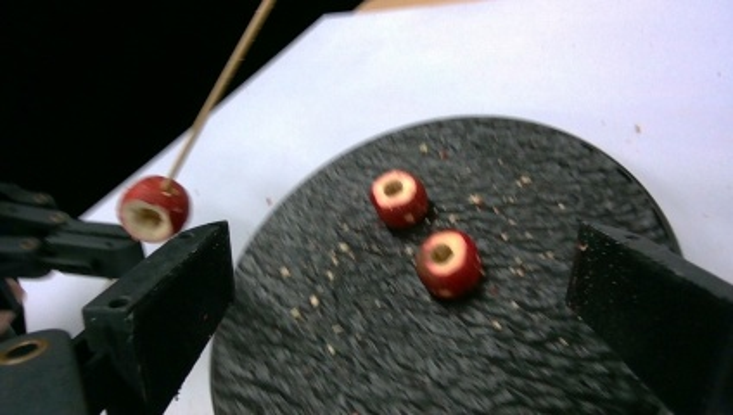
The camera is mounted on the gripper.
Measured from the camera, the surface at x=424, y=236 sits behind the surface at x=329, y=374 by 3.1 cm.
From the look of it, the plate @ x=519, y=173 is 18.9 cm from the camera.
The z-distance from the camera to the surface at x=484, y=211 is 18.8 cm.
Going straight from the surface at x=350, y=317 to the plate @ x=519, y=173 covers 11.1 cm.
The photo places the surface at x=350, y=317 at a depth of 18.3 cm.
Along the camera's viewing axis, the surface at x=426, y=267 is 16.5 cm out.
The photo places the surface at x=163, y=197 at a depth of 17.1 cm.
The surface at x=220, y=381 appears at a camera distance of 17.5 cm.
